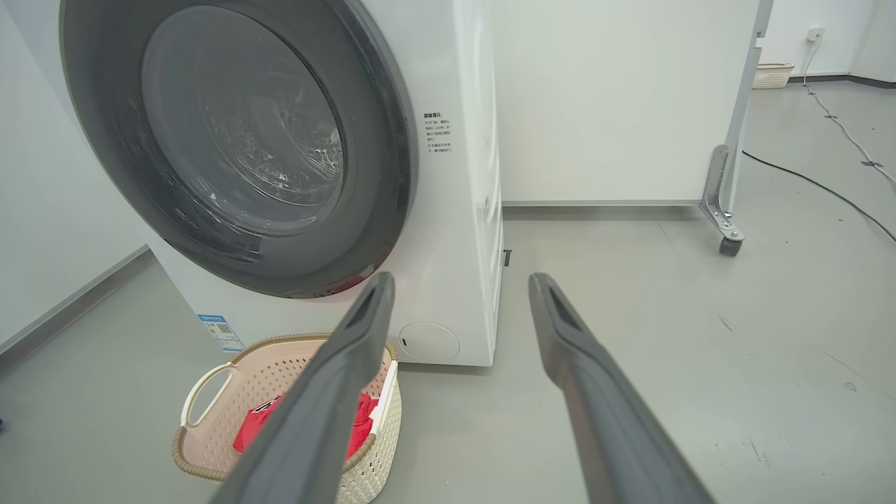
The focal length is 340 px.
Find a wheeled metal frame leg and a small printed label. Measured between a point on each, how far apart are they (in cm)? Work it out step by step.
Wheeled metal frame leg: pixel (732, 236), depth ≈ 80.7 cm
Small printed label: pixel (437, 123), depth ≈ 38.0 cm
Difference across the image ≈ 70.6 cm
Depth difference = 80.7 − 38.0 = 42.7 cm
Total distance = √(difference across the image² + depth difference²) = √(70.6² + 42.7²) = 82.5 cm
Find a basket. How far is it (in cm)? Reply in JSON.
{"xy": [266, 366], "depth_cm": 57.0}
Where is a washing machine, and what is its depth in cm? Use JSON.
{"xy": [288, 116], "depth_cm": 44.8}
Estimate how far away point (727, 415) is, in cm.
50.9
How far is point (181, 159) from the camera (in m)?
0.487
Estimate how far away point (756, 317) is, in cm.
65.9
